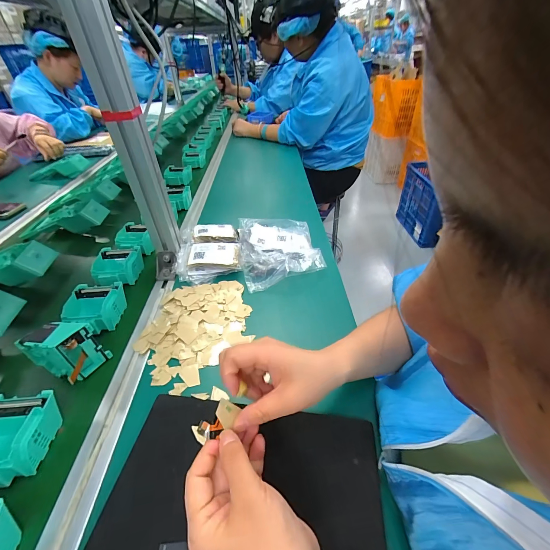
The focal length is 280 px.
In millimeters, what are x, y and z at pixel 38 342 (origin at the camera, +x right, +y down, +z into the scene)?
(-279, 79, 326)

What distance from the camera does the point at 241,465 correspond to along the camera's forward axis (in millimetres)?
200

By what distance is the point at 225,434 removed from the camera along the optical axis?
22.4 cm

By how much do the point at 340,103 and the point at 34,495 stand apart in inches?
48.74

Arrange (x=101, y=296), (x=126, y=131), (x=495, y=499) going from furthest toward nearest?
(x=101, y=296) → (x=126, y=131) → (x=495, y=499)

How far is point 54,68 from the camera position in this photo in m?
1.188

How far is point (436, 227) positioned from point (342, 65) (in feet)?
3.679

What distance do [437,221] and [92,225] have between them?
173.2cm

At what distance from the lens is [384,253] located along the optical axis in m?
2.046

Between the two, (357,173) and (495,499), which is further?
(357,173)

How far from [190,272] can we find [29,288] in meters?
0.311

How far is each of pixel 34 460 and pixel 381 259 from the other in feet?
6.647

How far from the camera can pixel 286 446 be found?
290 mm

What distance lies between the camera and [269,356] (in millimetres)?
243

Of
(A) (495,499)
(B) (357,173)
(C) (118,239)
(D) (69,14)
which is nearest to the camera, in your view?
(A) (495,499)

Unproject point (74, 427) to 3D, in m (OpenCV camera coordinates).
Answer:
(-0.244, 0.187, 0.337)

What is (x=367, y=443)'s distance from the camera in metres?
0.286

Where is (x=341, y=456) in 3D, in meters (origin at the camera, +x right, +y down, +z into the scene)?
(0.067, 0.184, 0.279)

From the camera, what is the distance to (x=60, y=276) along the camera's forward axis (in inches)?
21.20

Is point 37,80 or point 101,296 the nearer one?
point 101,296

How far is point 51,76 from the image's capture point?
123.6 cm

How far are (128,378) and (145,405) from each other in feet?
0.159

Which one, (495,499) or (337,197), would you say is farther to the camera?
(337,197)
